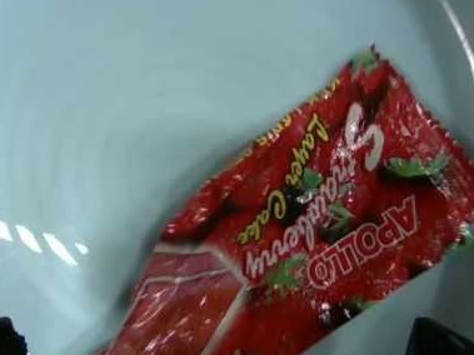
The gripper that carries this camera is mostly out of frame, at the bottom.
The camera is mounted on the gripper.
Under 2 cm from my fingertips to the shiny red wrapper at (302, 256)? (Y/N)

N.

